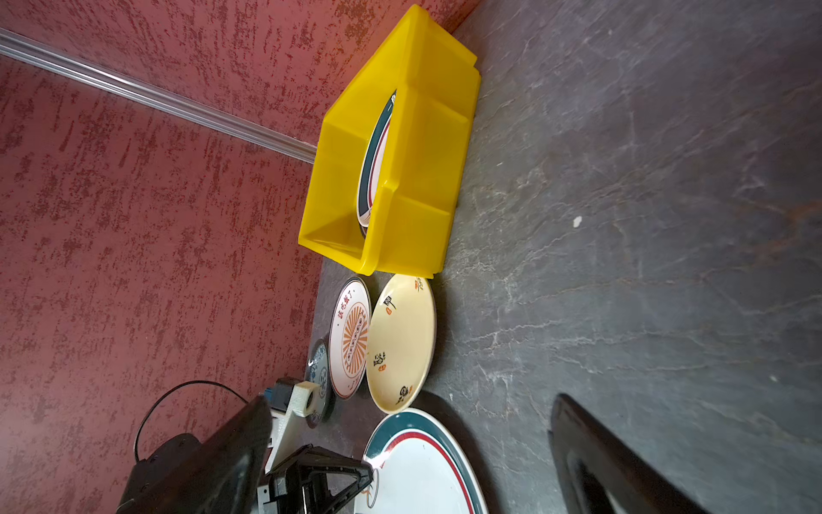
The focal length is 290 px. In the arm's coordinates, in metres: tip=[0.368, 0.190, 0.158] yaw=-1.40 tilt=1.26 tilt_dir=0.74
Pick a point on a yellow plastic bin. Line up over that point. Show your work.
Yellow plastic bin: at (423, 178)
Going straight down, the gripper lands at: (622, 408)
Error right in the picture: about -0.089 m
Error up in the picture: about 0.189 m
Picture right, in the arm's axes = (cos(yaw), sin(yaw)) = (cos(-1.40), sin(-1.40)) = (0.170, -0.985)
Picture up, in the arm's axes = (-sin(yaw), cos(yaw)) = (0.985, 0.170)
Move = error right * picture right + error up * picture up = -0.089 * (0.170, -0.985) + 0.189 * (0.985, 0.170) = (0.171, 0.120) m
Target = tip + move = (0.368, 0.190) + (0.171, 0.120) = (0.539, 0.310) m
Distance to move = sqrt(0.171^2 + 0.120^2) = 0.209 m
Lined up to begin with (within 0.02 m)? 0.209 >= 0.02, so no
